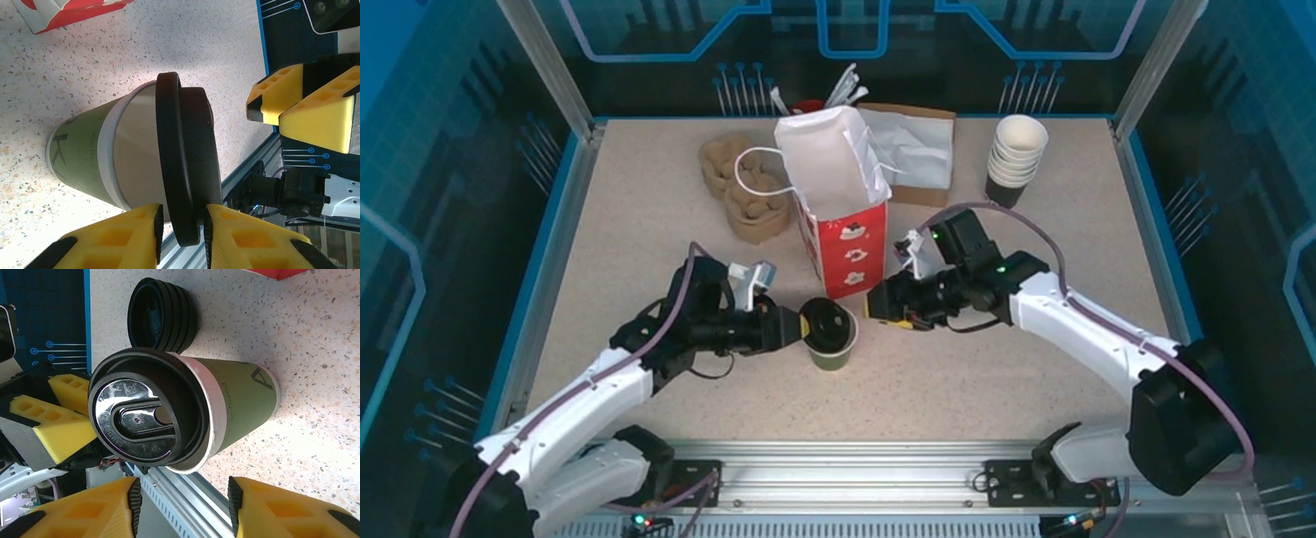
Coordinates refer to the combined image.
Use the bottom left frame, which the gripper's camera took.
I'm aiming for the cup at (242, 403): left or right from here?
From what I can see, right.

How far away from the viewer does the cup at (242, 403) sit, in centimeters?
15.2 centimeters from the camera.

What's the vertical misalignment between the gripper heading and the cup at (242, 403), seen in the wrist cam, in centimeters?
Estimate: 0.6 centimeters up.

